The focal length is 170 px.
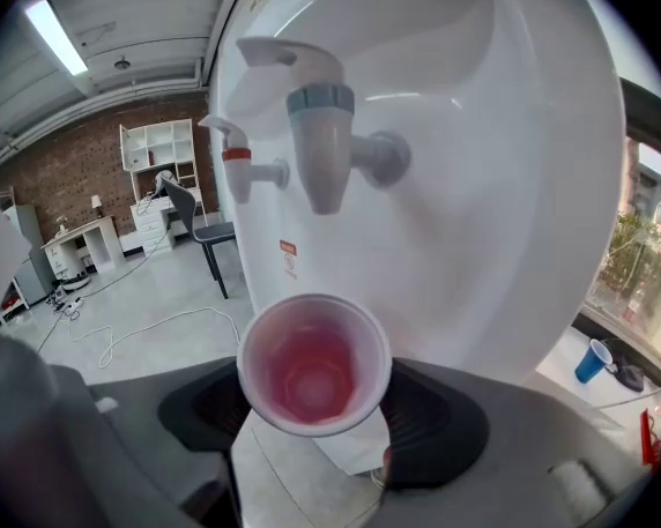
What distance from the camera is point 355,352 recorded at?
3.47 inches

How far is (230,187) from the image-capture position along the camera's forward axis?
0.409 ft

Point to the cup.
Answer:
[312, 365]

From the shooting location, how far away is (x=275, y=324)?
0.285ft

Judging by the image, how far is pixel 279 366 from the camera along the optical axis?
0.089 metres

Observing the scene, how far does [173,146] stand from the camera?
1714mm

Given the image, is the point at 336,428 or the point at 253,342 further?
the point at 253,342

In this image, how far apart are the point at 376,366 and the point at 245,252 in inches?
8.22

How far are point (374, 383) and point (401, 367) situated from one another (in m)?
0.014

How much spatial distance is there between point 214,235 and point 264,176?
0.955 meters

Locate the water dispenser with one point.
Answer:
(500,185)

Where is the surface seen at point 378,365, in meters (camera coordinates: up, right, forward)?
(-0.047, 0.023, 0.072)

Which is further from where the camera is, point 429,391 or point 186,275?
point 186,275

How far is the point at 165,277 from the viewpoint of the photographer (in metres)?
1.234

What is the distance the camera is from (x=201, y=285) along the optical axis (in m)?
1.140

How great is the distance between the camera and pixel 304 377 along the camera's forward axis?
9.4 cm

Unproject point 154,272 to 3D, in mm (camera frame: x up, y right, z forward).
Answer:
(-68, -1876, 1331)

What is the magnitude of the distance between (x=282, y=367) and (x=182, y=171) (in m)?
3.275

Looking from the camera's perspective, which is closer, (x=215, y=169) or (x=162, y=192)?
(x=162, y=192)
